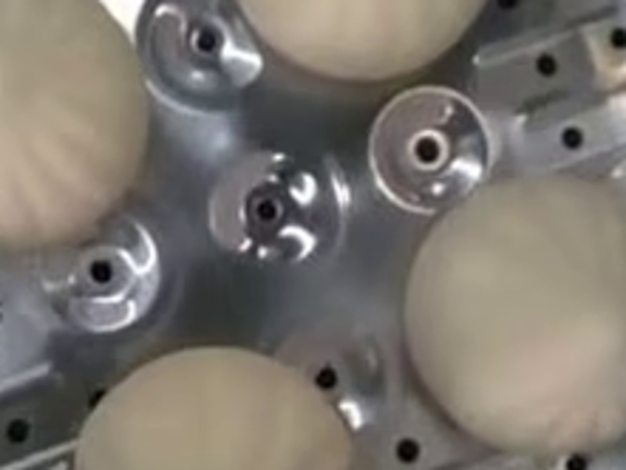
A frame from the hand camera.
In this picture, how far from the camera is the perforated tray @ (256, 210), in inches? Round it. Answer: 10
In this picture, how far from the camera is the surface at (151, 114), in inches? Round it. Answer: 10
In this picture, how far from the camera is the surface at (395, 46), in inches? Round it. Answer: 10
